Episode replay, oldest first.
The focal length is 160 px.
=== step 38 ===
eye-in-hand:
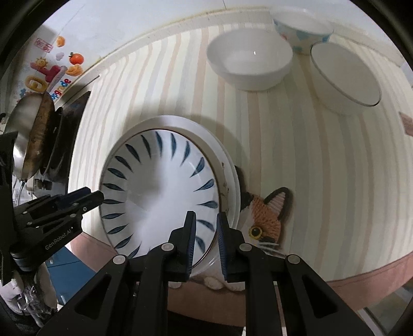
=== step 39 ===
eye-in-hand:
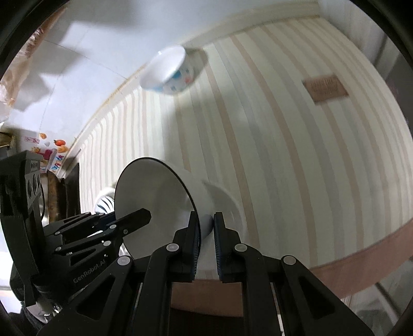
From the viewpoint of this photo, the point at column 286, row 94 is 0.208 m away.
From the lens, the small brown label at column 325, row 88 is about 0.176 m away.
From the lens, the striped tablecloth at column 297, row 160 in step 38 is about 0.169 m away.
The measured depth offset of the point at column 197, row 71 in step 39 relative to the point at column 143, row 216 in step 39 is 0.136 m.
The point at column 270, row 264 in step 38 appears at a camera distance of 0.069 m.
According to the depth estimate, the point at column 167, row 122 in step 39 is 0.312 m from the camera.
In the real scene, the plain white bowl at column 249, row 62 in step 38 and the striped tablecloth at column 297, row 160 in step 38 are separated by 0.175 m, point to point.
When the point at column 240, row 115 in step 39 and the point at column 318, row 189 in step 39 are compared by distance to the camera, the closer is the point at column 318, row 189 in step 39.
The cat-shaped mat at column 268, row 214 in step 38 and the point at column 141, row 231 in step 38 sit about 0.167 m from each other.
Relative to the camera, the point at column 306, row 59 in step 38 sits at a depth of 0.176 m.
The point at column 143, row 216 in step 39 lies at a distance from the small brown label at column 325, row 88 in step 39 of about 0.324 m.
